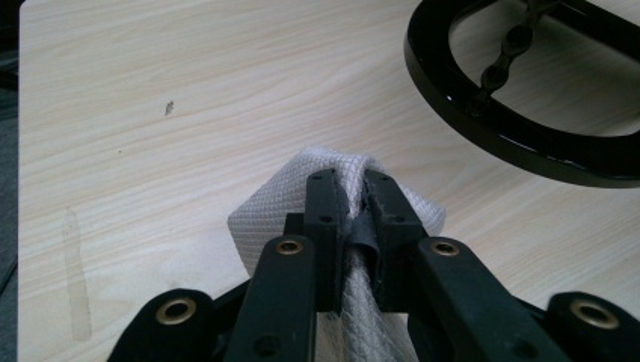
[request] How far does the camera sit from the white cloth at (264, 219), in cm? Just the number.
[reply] 15.3
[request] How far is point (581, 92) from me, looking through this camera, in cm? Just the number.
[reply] 28.8
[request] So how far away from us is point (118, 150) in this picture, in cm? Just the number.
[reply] 24.6
